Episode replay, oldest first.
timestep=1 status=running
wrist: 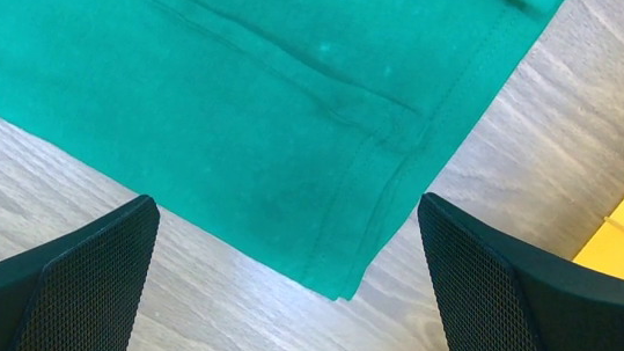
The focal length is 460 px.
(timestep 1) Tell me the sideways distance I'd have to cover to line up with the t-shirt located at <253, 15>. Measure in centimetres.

Left: 1.6 cm

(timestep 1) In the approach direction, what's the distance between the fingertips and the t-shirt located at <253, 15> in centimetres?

Around 10.1 cm

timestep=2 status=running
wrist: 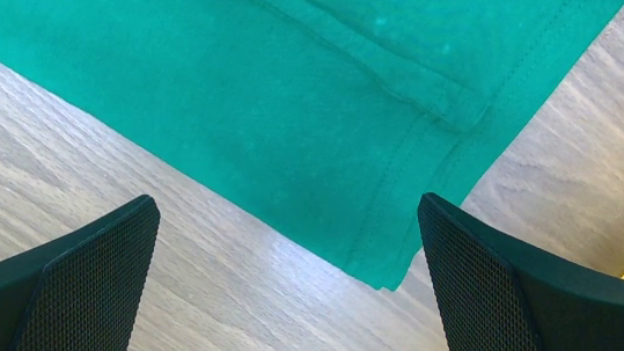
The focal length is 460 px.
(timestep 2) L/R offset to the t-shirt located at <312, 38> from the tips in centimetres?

Right: 1.0 cm

